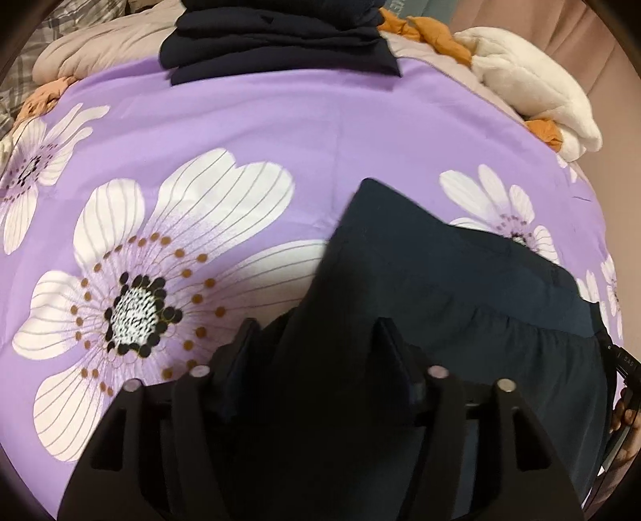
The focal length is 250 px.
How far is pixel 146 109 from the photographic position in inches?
6.76

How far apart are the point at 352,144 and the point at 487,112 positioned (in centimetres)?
28.2

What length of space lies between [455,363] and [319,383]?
0.266 ft

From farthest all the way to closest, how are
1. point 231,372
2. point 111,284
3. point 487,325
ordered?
point 487,325, point 111,284, point 231,372

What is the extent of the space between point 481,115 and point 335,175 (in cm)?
30.5

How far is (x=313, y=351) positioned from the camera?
4.41 inches

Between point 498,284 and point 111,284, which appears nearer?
point 111,284

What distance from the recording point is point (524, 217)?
0.756 ft

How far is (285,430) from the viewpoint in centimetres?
9.1

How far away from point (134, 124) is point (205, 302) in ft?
0.664

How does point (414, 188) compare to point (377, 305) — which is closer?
point (377, 305)

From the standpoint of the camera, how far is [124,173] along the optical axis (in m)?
0.137

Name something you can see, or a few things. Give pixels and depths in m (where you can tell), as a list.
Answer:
- white fluffy blanket (533,83)
- dark navy garment (460,280): 0.142 m
- orange cloth (428,31)
- purple flowered bedsheet (320,132): 0.195 m

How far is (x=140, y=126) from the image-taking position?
160mm

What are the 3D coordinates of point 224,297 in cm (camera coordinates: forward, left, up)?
(12.1, 5.0, -1.9)

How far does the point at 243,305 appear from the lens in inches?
4.79

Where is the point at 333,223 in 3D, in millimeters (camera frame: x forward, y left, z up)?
(157, -9, 25)

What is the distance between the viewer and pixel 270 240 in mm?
142
